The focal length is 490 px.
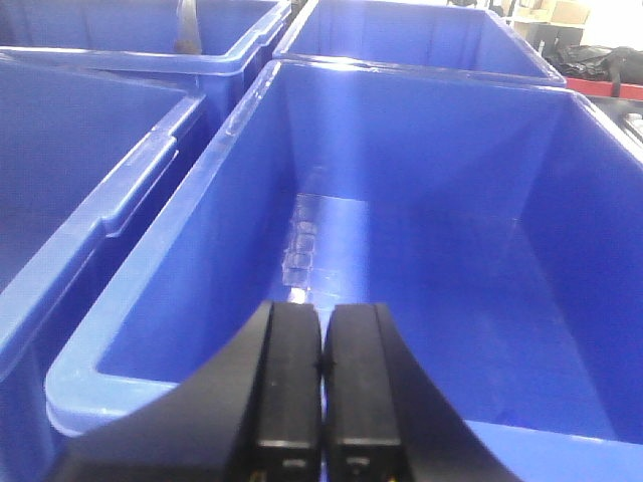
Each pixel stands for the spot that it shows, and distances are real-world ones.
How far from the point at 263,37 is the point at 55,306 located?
41.4 centimetres

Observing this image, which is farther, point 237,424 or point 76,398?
point 76,398

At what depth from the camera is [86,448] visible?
0.060 metres

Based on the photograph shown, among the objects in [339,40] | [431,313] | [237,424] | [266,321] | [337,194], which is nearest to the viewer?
[237,424]

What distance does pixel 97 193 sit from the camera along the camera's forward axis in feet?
1.025

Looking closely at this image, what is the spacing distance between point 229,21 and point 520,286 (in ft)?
1.832

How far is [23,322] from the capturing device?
0.224m

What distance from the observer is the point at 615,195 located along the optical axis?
1.400 ft

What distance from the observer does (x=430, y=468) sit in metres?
0.065

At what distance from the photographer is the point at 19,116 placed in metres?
0.494

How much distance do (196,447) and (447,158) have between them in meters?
0.567

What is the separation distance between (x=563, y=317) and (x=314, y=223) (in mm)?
273

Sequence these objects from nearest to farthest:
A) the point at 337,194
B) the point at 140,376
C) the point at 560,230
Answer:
the point at 140,376, the point at 560,230, the point at 337,194

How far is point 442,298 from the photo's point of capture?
1.611 feet

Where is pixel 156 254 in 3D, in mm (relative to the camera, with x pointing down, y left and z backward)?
(19, 80, -260)

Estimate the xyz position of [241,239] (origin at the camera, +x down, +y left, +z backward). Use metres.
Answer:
(0.018, 0.058, -0.429)

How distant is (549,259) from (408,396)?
0.501 m

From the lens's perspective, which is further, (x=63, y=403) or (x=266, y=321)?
(x=63, y=403)

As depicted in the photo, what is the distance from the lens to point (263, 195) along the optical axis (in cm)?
50.6

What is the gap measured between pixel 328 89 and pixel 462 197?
0.211 meters

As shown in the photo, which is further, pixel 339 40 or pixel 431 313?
pixel 339 40

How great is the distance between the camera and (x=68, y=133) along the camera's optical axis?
1.633 feet

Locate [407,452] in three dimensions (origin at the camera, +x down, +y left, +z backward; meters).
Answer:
(0.032, -0.014, -0.069)
